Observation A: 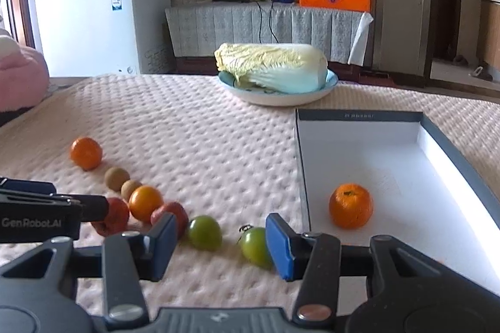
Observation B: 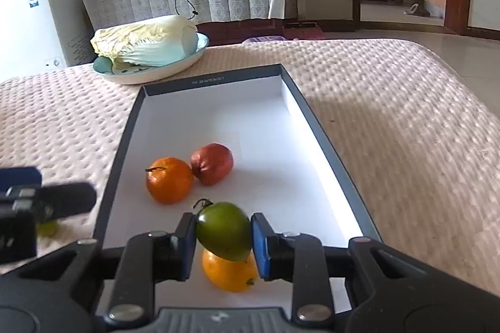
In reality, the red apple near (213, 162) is 3.7 centimeters wide.
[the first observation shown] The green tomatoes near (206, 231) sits 23.8 centimeters from the camera.
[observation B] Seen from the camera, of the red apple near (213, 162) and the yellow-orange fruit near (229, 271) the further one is the red apple.
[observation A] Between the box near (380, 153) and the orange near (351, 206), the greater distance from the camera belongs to the box.
